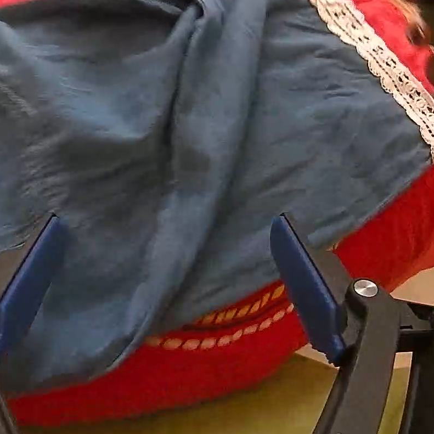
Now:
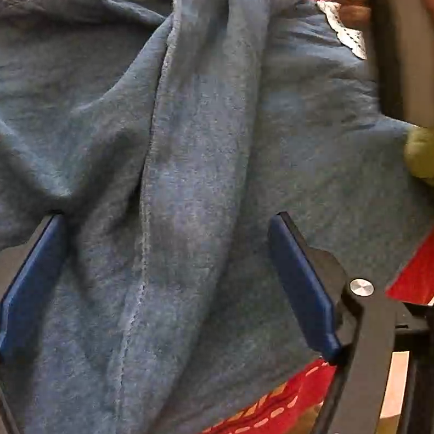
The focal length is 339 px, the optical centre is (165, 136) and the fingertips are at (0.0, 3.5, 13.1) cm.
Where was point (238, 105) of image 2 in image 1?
[241, 80]
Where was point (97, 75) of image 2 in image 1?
[131, 54]
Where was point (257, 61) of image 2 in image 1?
[257, 45]
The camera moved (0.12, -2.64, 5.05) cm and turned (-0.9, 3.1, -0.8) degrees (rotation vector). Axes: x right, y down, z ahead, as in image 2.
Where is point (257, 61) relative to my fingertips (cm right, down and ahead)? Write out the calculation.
Match in image 1: (257, 45)
Lens distortion: too large to triangulate
Depth ≈ 16.3 cm
Right of the camera ≈ 4.6 cm
Down from the camera ≈ -3.8 cm
From the fingertips = (right, down, depth) − fingertips = (4.6, -3.8, 16.3) − (0.0, 3.5, 13.1) = (4.6, -7.3, 3.2) cm
Between the fingers? no
